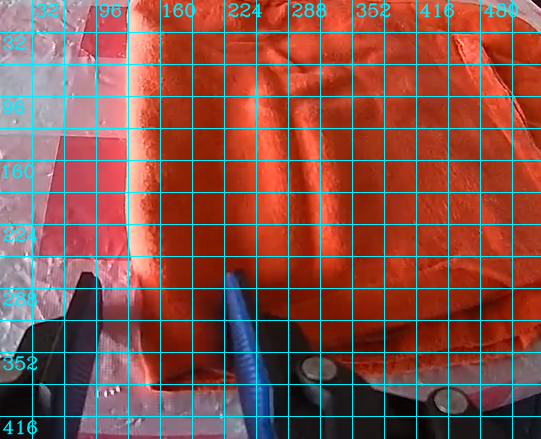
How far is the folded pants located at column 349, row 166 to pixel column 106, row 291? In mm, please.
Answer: About 102 millimetres apart.
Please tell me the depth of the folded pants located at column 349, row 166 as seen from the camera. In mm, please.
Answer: Maybe 174 millimetres.
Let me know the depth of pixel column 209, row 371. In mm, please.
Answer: The camera is 124 millimetres from pixel column 209, row 371.
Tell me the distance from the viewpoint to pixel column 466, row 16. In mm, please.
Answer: I'd say 290 millimetres.
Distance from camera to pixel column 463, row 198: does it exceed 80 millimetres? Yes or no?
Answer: Yes
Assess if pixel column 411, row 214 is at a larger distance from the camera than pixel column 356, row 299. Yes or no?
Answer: Yes
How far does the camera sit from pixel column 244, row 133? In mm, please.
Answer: That's 172 millimetres.
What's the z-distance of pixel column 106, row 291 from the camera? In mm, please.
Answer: The camera is 132 millimetres from pixel column 106, row 291.
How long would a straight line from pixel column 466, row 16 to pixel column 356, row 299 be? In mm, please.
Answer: roughly 261 millimetres
